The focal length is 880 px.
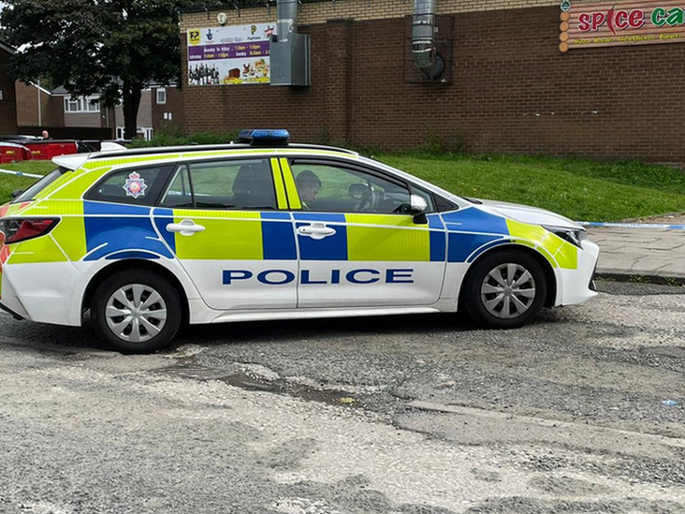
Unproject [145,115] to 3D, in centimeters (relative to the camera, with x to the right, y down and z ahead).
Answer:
(-1637, -1175, 7298)

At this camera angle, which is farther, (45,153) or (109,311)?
(45,153)

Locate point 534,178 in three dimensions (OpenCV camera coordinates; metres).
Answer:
(3.53, -1.45, 16.30)

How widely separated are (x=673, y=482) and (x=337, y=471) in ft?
5.00

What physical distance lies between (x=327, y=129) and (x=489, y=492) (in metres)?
20.5

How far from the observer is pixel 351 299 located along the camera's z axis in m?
6.66

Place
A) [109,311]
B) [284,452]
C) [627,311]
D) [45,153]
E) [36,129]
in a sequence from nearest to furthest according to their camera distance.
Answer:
[284,452] → [109,311] → [627,311] → [45,153] → [36,129]

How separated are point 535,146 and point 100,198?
16285 millimetres

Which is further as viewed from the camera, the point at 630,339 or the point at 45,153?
the point at 45,153

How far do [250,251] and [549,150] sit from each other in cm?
1575

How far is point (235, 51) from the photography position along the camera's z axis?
24.6 metres

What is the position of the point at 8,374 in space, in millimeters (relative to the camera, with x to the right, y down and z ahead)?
(-2170, 767, 5693)

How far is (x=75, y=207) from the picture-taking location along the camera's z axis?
20.5ft

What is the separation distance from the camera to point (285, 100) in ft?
79.8

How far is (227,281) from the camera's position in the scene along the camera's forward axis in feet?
21.1

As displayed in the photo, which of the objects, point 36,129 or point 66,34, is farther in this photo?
point 36,129

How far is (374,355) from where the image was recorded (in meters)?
6.25

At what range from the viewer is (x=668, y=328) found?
7.17 m

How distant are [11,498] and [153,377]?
194cm

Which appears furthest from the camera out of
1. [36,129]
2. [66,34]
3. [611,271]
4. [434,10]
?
[36,129]

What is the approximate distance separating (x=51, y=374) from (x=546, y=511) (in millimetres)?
3426

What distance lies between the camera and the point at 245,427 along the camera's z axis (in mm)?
4720

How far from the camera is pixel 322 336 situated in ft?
22.4
